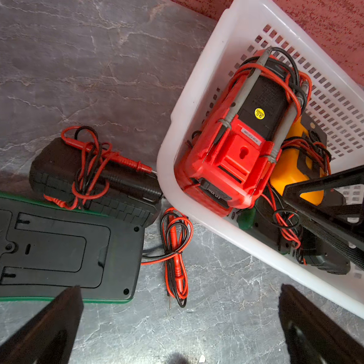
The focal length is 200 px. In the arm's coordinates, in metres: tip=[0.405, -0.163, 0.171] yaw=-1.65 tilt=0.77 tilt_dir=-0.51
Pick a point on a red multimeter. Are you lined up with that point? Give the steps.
Red multimeter: at (236, 151)
Spot straight below the gripper: (133, 259)
Offset right in the image ≈ 0.083 m
Offset up in the image ≈ 0.096 m
Image right, in the arm's axes = (cos(yaw), sin(yaw)) = (cos(-1.65), sin(-1.65)) = (-0.079, -0.997)
Image up, in the arm's axes = (-sin(yaw), cos(yaw)) = (0.997, -0.079)
Move = offset right · image right + offset up · image up = 0.083 · (-0.079, -0.997) + 0.096 · (0.997, -0.079) = (0.089, -0.090) m
Goal = tip + move = (0.405, -0.163) + (0.089, -0.090) = (0.494, -0.253) m
Length of the move = √(0.089² + (-0.090)²) = 0.127 m
Lined up (within 0.02 m)? 0.127 ≥ 0.02, so no
